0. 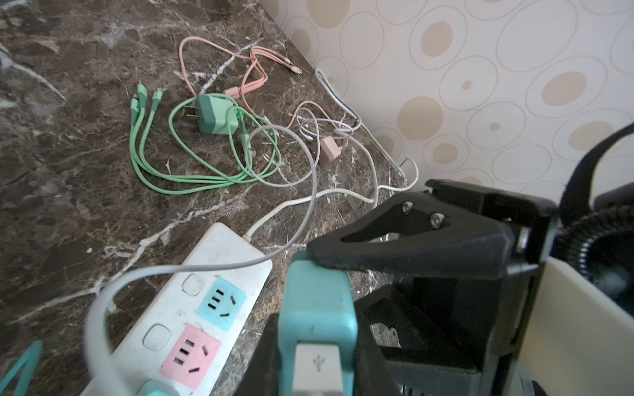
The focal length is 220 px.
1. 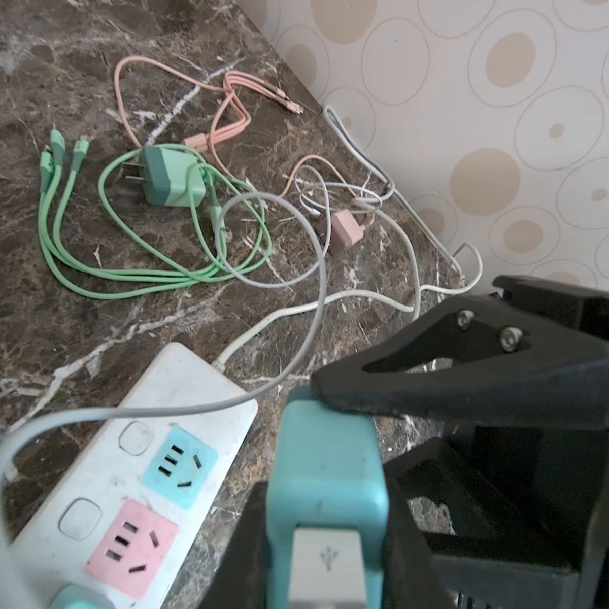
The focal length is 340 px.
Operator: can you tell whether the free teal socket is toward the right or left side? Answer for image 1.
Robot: Left
